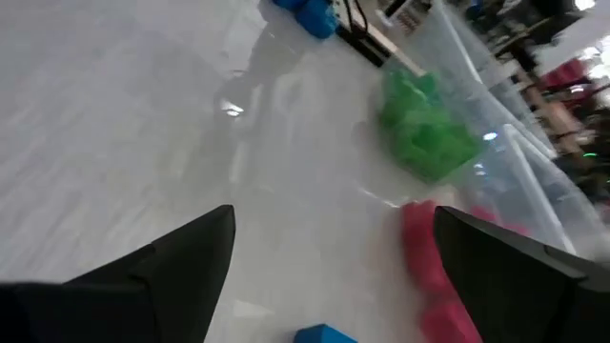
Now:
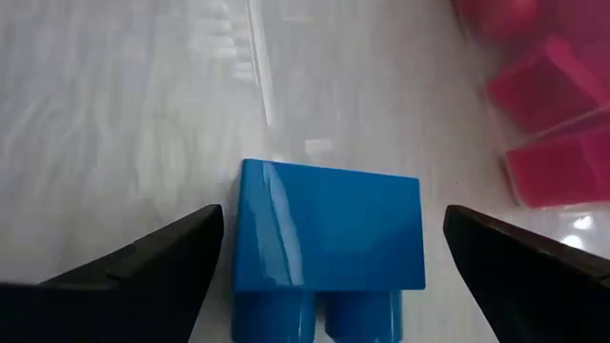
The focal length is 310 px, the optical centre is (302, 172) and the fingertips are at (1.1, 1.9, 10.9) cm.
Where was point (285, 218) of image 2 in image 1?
out of view
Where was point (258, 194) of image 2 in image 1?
out of view
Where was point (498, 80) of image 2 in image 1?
[424, 316]
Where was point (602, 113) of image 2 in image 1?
out of view
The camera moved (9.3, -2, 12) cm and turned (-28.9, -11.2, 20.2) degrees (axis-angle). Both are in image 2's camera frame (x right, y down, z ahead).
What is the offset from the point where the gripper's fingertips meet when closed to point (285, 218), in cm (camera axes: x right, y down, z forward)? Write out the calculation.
Same point in image 1: out of view, so can't triangulate
Depth: about 9.4 cm
Right of the camera = (x - centre x) * depth / focal length = (285 - 302) * 9.4 / 310 = -0.5 cm
Down from the camera = (y - centre y) * depth / focal length = (218 - 172) * 9.4 / 310 = 1.4 cm
From the fingertips = (right, down, depth) - fingertips = (-0.5, 1.4, 9.4) - (1.1, 1.9, 10.9) = (-1.6, -0.5, -1.5) cm
Between the fingers? yes
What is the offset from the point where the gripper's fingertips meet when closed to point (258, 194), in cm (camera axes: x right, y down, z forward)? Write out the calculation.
Same point in image 1: out of view, so can't triangulate
Depth: about 9.4 cm
Right of the camera = (x - centre x) * depth / focal length = (258 - 302) * 9.4 / 310 = -1.3 cm
Down from the camera = (y - centre y) * depth / focal length = (194 - 172) * 9.4 / 310 = 0.7 cm
From the fingertips = (right, down, depth) - fingertips = (-1.3, 0.7, 9.4) - (1.1, 1.9, 10.9) = (-2.4, -1.2, -1.5) cm
Between the fingers? maybe
